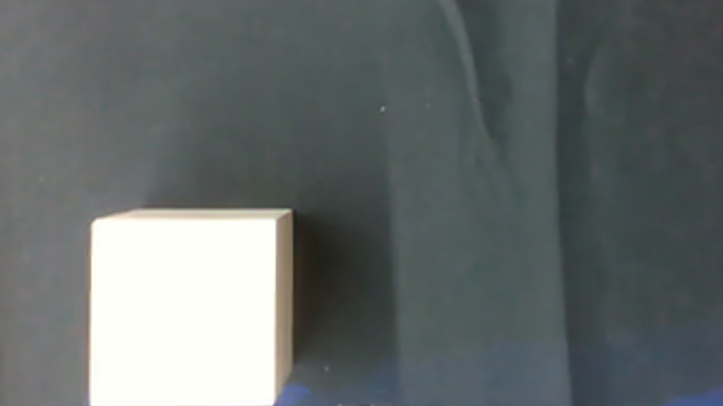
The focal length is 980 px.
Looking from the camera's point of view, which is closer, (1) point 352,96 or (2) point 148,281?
(2) point 148,281

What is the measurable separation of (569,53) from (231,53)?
128 millimetres

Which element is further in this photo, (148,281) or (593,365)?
(593,365)

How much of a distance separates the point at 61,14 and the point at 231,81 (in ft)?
0.23

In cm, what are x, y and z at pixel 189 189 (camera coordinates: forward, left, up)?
(37.1, 6.5, 0.5)

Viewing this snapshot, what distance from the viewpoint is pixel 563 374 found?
370mm

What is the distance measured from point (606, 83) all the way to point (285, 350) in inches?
6.07

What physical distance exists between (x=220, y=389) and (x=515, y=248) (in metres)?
0.12

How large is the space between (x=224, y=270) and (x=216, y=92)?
85mm

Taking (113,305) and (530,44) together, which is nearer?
(113,305)

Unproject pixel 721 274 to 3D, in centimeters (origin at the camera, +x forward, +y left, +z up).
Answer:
(36.6, -13.5, -2.7)

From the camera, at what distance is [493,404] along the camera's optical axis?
1.217ft

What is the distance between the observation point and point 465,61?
1.202 feet

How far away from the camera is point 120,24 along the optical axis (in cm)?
37.0

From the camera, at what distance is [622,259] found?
36.7 centimetres

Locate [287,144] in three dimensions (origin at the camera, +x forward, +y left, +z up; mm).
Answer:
(369, 28, 22)

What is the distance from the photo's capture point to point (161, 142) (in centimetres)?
37.1

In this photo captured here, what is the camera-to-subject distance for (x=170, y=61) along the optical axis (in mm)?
370

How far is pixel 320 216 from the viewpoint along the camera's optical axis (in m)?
0.37

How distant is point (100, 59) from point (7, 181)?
57 millimetres

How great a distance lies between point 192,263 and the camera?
31.4 centimetres
